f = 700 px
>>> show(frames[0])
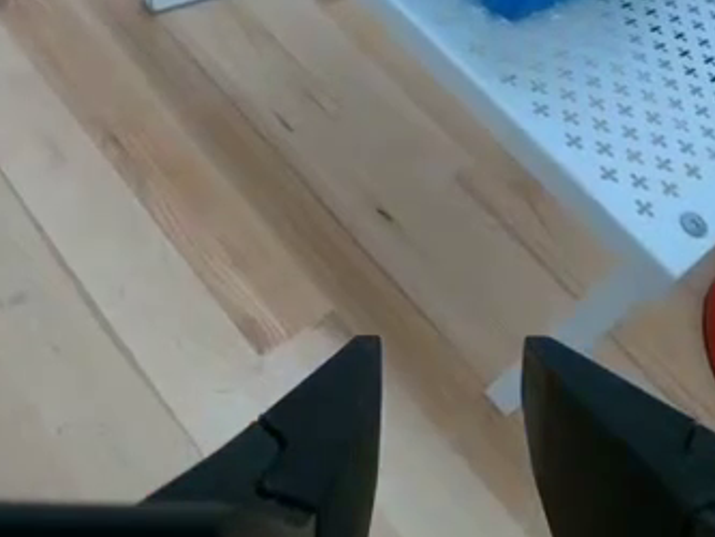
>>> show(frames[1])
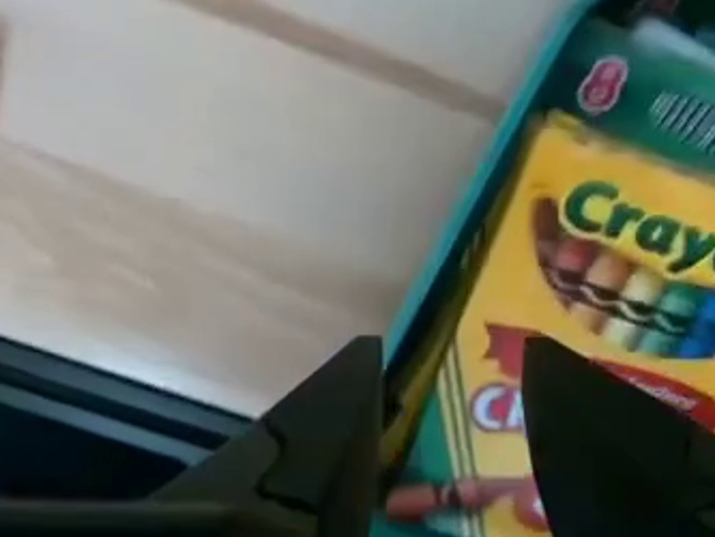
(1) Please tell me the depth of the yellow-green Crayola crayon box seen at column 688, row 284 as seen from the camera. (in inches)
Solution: Maybe 5.3 inches.
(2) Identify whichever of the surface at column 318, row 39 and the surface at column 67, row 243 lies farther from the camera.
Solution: I'd go with the surface at column 67, row 243.
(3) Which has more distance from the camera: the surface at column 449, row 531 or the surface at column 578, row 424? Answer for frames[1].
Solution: I think the surface at column 449, row 531.
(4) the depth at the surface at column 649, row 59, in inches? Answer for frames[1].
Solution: Its depth is about 5.1 inches.
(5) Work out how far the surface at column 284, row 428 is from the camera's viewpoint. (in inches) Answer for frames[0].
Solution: Around 2.9 inches.
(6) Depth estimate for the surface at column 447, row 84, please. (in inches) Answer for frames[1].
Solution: That's 6.4 inches.
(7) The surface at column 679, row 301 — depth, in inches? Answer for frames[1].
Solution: It's roughly 5.4 inches from the lens.
